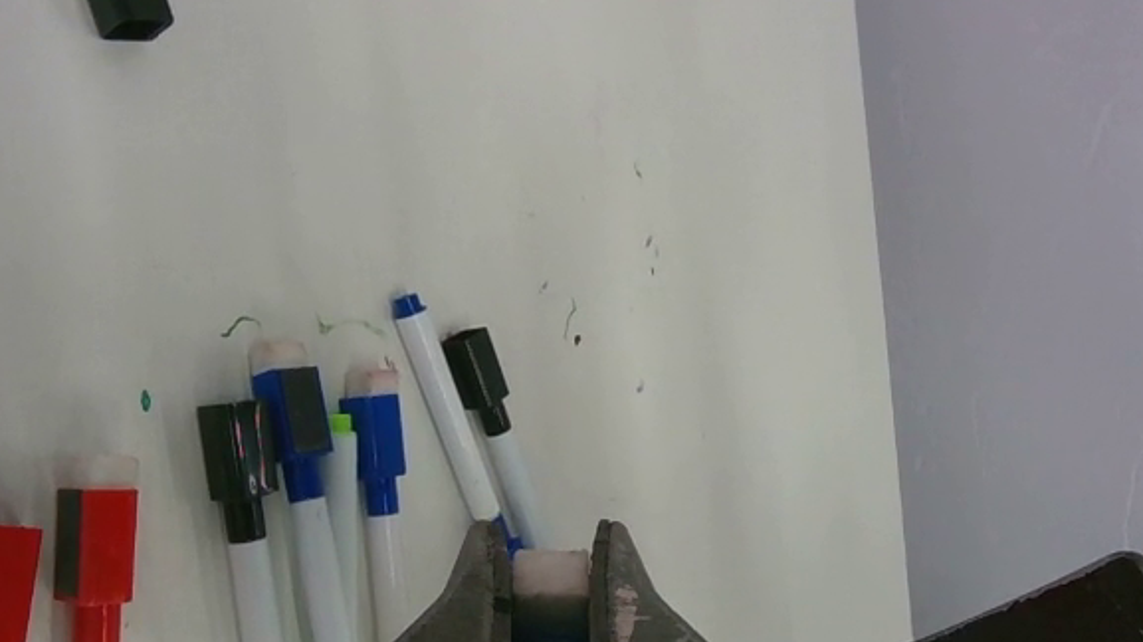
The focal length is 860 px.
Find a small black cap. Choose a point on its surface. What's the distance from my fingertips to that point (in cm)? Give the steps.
Where the fingertips would meet: pixel (557, 539), depth ≈ 14.9 cm
Small black cap: pixel (470, 351), depth ≈ 26.3 cm
Forward = object depth - fingertip depth = 26.3 - 14.9 = 11.4 cm
Right of the fingertips ≈ -2.8 cm
Down from the fingertips ≈ -4.3 cm
Distance = √(forward² + right² + down²) = √(11.4² + (-2.8)² + (-4.3)²) = 12.5 cm
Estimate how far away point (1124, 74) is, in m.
0.56
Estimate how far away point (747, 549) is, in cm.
42.3
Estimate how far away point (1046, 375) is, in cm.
61.7
